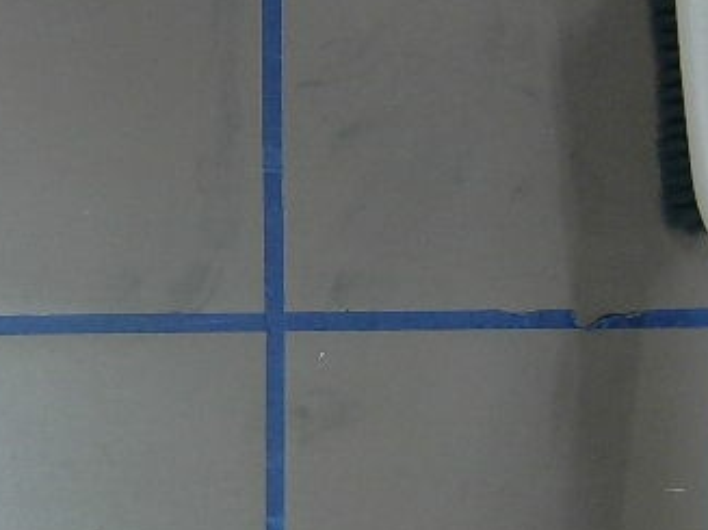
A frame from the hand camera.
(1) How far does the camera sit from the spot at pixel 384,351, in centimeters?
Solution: Approx. 51.4cm.
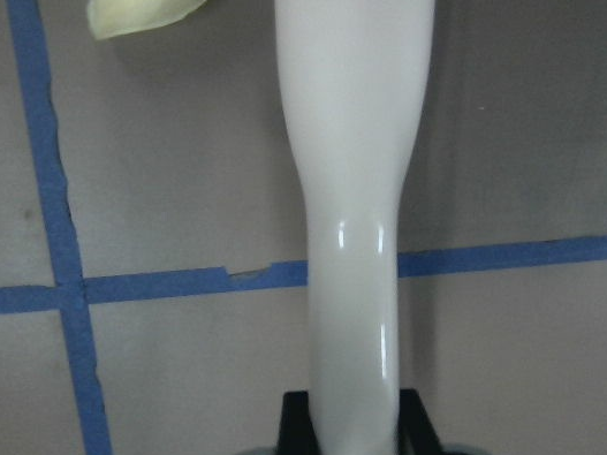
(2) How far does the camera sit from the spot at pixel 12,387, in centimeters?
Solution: Approx. 19.5cm.
